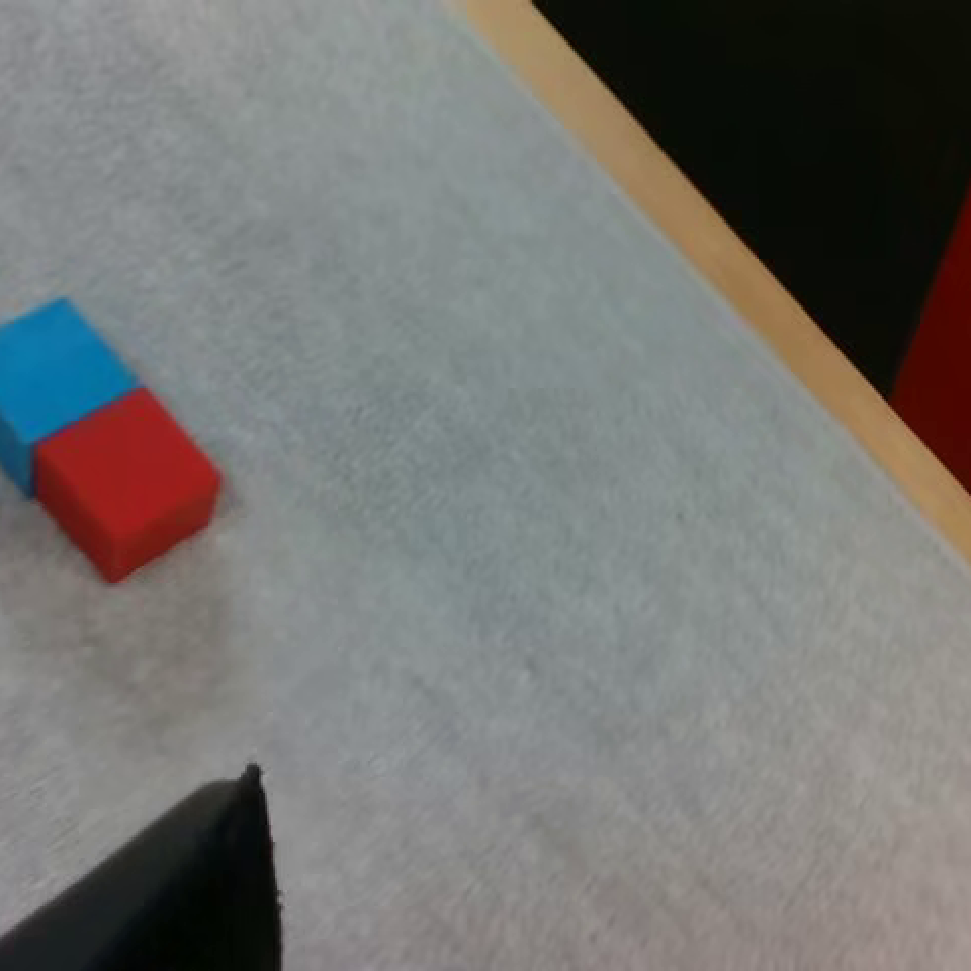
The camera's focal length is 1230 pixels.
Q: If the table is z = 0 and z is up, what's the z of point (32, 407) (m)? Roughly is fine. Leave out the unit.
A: 0.04
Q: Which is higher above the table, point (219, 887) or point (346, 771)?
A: point (219, 887)
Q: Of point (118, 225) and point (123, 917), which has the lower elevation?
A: point (118, 225)
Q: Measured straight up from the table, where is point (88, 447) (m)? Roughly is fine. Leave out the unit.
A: 0.04
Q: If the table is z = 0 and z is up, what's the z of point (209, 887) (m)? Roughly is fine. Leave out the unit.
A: 0.31
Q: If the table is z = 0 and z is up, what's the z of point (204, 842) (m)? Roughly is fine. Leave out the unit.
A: 0.31
